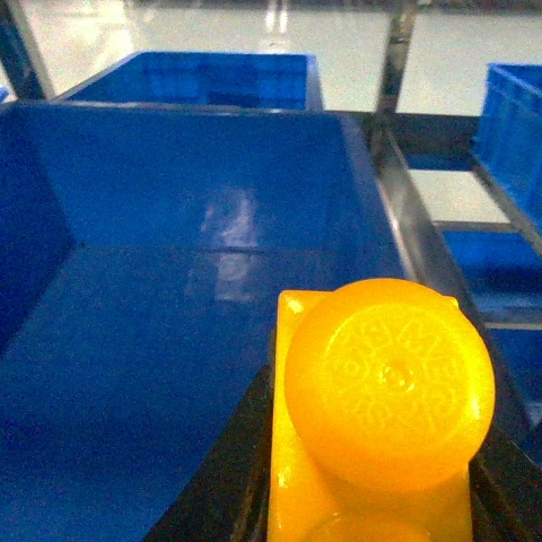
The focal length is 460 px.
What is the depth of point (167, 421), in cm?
37.6
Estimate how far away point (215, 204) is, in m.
0.520
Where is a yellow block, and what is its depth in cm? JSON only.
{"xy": [386, 388], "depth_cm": 6.4}
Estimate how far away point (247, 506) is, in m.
0.063
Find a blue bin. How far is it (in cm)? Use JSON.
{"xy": [241, 79], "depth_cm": 85.5}
